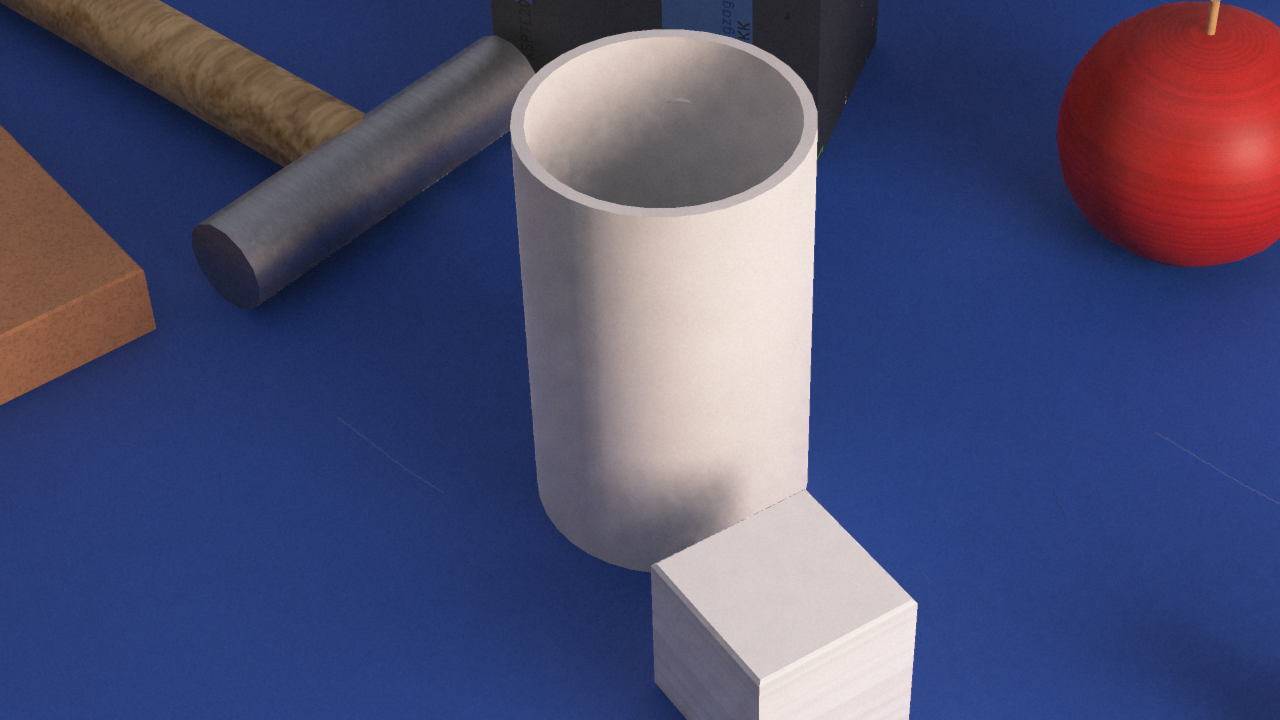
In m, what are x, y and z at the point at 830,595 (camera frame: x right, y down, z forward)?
(0.041, 0.051, 0.534)

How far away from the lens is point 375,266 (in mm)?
682

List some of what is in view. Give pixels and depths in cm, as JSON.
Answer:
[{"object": "hammer", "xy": [296, 132], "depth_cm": 69.2}, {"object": "cube", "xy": [782, 623], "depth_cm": 52.9}]

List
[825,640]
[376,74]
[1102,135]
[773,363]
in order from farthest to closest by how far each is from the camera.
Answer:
[376,74] → [1102,135] → [773,363] → [825,640]

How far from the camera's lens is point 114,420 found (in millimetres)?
640

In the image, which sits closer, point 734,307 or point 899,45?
point 734,307

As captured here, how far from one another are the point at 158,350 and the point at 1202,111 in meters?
0.279

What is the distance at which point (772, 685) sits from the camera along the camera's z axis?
0.520 metres

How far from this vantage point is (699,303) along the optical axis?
1.764 feet

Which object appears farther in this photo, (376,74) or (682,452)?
(376,74)

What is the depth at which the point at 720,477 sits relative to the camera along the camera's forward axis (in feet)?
1.891

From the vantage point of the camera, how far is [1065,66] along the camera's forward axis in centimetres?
74.1

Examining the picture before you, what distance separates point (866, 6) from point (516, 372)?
6.50 inches

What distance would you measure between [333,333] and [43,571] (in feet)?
0.345

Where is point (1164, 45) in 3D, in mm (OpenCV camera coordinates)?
(135, -81, 638)

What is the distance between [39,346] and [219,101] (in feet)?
0.338

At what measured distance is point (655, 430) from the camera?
56.3cm

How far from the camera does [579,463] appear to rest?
0.581 m
